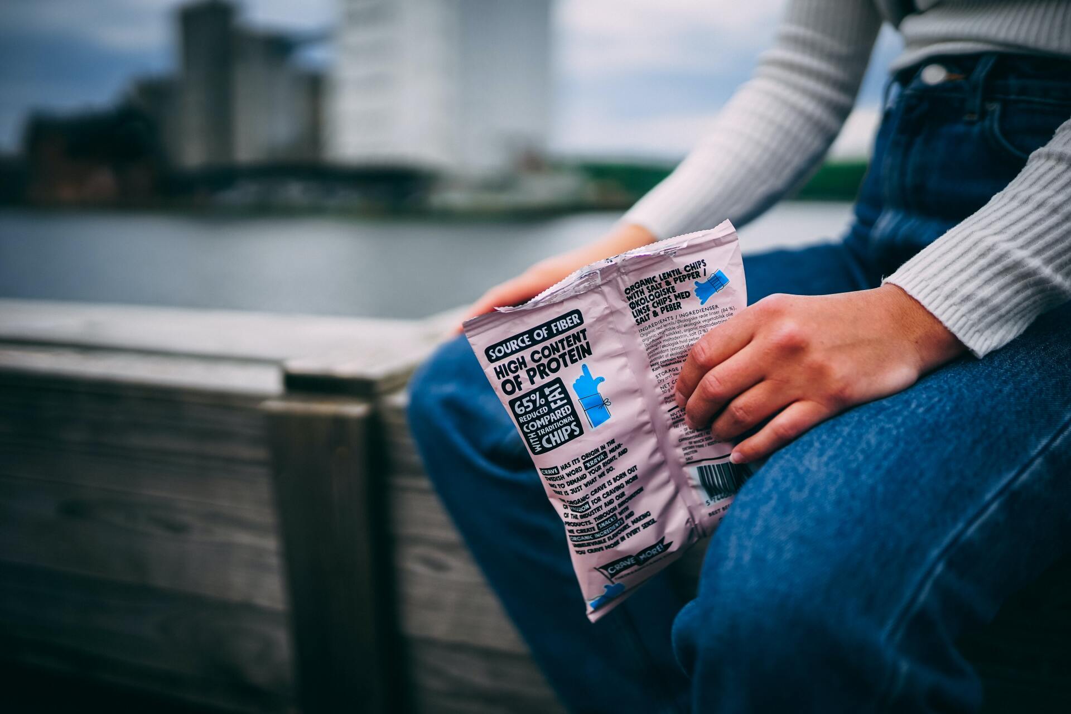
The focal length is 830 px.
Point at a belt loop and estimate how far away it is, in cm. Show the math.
Pixel: (978, 86)
Endpoints: (968, 120), (988, 52)
Apparent size = sqrt((988 - 968)^2 + (120 - 52)^2) = 71 px
Real size: about 4.6 cm
Depth = focal length * real size / apparent size = 830 * 4.6 / 71 = 53.8 cm
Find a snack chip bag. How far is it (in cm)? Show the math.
Pixel: (619, 404)
Endpoints: (609, 609), (626, 252)
Apparent size = sqrt((626 - 609)^2 + (609 - 252)^2) = 357 px
Real size: about 20.2 cm
Depth = focal length * real size / apparent size = 830 * 20.2 / 357 = 47.0 cm
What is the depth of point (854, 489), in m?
0.404
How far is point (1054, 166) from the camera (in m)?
0.470
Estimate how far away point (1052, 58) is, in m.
0.519
